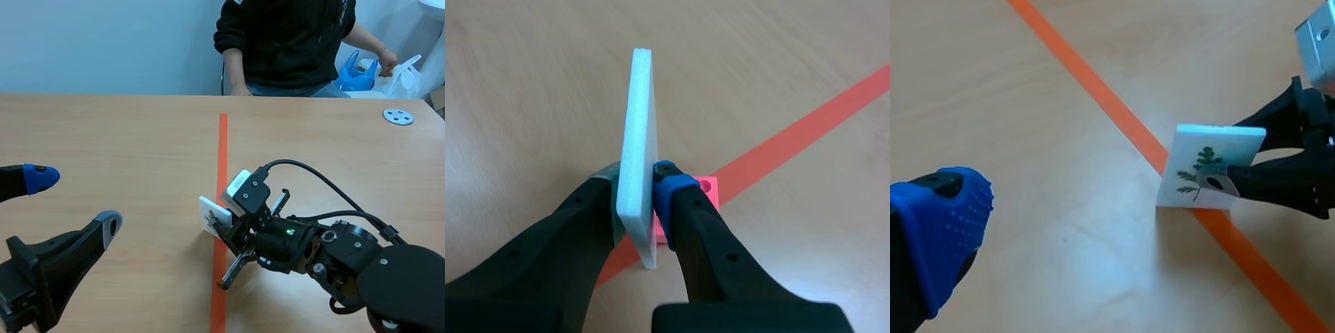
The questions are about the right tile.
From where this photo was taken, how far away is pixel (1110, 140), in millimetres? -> 388mm or so.
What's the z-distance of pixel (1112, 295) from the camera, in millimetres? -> Approximately 312mm.
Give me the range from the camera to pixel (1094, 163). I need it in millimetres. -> Roughly 374mm.
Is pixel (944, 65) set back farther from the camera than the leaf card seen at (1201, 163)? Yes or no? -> yes
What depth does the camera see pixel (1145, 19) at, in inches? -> The depth is 18.9in.
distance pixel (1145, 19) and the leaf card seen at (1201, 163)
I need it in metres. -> 0.227m or so.
